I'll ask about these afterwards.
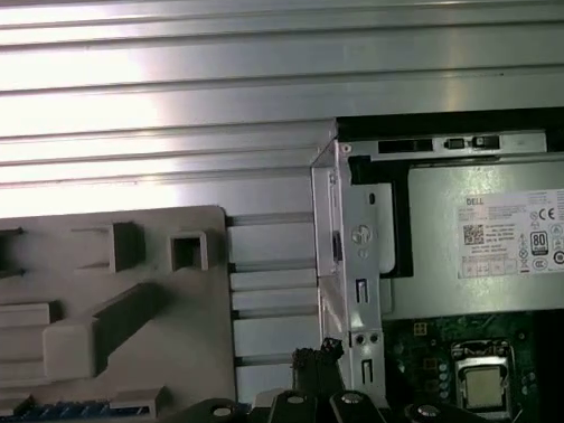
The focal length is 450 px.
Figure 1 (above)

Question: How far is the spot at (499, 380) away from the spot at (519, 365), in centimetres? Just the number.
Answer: 2.3

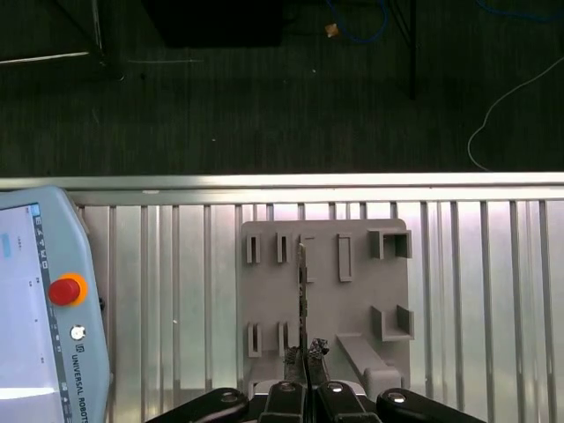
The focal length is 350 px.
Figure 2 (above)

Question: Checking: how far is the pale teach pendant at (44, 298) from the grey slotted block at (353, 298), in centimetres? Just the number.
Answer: 36.4

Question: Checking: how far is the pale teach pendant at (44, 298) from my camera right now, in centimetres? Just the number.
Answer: 39.7

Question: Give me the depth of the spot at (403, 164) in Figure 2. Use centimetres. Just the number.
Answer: 126.4

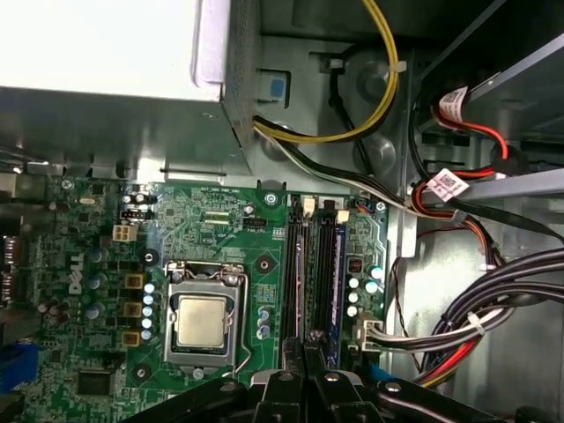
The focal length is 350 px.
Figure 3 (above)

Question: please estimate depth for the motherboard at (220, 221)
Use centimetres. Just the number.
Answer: 22.9

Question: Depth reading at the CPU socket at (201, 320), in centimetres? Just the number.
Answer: 22.1

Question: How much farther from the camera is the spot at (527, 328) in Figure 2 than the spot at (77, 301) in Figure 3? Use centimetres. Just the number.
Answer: 22.1

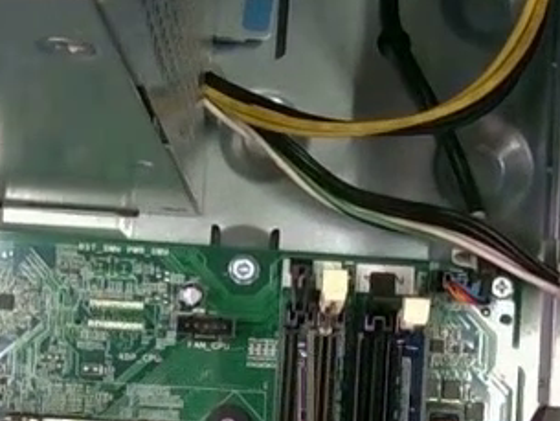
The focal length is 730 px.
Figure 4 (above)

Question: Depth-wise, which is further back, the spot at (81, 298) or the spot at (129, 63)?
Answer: spot at (81, 298)

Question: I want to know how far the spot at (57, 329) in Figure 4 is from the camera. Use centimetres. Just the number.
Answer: 19.7

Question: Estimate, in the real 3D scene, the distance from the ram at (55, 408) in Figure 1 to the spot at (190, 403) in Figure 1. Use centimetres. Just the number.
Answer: 10.8

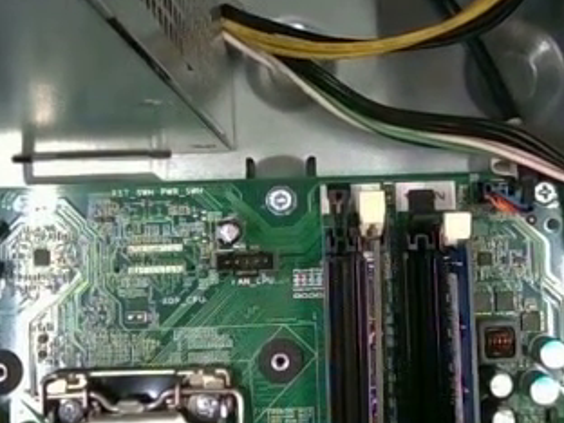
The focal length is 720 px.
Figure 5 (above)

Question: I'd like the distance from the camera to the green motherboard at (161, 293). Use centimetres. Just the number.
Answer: 19.7

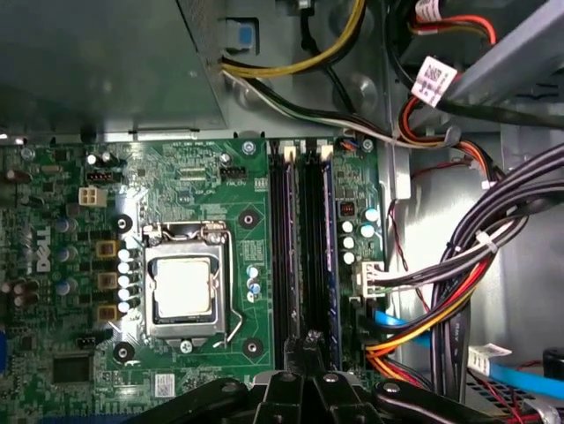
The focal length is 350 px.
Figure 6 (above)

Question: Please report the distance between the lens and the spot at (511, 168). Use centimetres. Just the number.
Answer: 17.1

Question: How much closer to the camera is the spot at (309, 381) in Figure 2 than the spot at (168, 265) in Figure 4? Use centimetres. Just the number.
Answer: 6.6

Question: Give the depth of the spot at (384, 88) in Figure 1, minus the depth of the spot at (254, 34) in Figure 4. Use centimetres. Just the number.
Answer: 15.8

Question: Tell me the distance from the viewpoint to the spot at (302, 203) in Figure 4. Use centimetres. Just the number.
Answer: 21.5

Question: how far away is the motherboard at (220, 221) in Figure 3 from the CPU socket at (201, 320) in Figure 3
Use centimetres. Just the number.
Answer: 6.4

